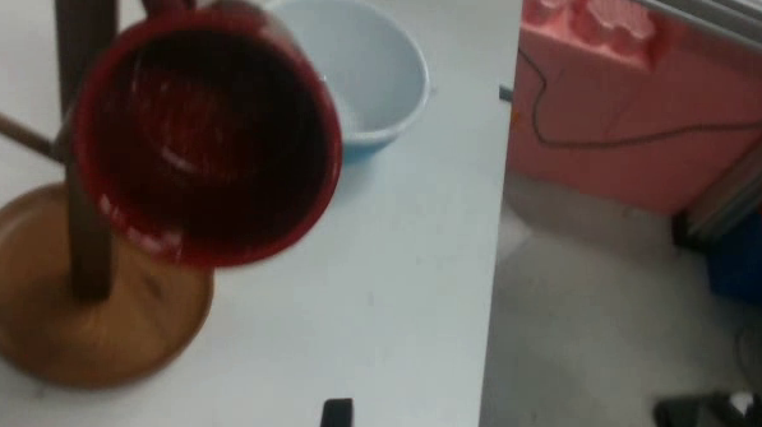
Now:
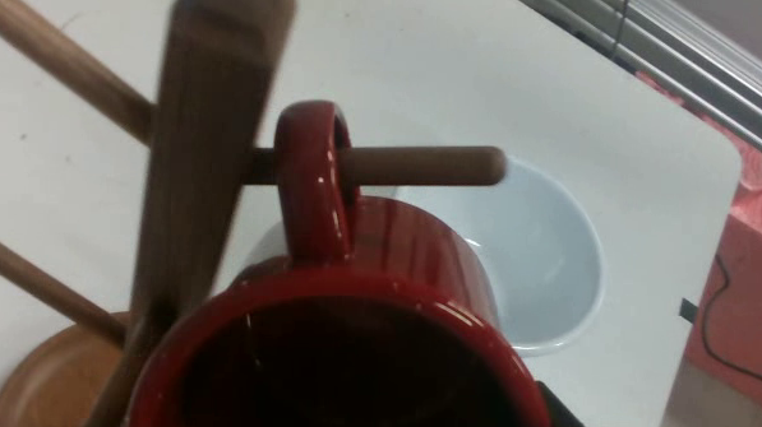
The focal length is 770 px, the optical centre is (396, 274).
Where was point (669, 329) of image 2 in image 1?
[494, 113]
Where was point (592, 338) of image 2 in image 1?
[434, 131]
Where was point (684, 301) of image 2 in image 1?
[501, 87]
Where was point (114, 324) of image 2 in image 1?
[45, 146]
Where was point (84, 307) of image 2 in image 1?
[19, 134]
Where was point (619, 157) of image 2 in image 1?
out of view
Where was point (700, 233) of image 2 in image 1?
[501, 33]
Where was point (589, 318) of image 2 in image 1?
[419, 102]
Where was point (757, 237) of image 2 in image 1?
[570, 49]
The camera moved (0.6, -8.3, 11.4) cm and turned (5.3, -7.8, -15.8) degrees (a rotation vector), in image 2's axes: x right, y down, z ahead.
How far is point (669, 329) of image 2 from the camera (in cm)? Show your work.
Match in image 1: (494, 113)
Lens distortion: small
Without the rotation = (494, 113) rotated by (-5.3, 7.8, 15.8) degrees = (631, 229)
Parallax in y = 229 - 329 = -100 px
Pixels from centre = 229 - 274 = -45 px
Depth = (focal length * move down - pixels from centre * move ahead) / parallax = (770 * (-8.3) - (-45) * 11.4) / (-100) = (-6391 - (-513)) / (-100) = -5878 / (-100) = 58.8 cm
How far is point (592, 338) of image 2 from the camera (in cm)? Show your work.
Match in image 1: (434, 131)
Lens distortion: small
Without the rotation = (434, 131) rotated by (-5.3, 7.8, 15.8) degrees = (566, 231)
Parallax in y = 231 - 338 = -107 px
Pixels from centre = 231 - 274 = -43 px
Depth = (focal length * move down - pixels from centre * move ahead) / parallax = (770 * (-8.3) - (-43) * 11.4) / (-107) = (-6391 - (-490.2)) / (-107) = -5900.8 / (-107) = 55.1 cm
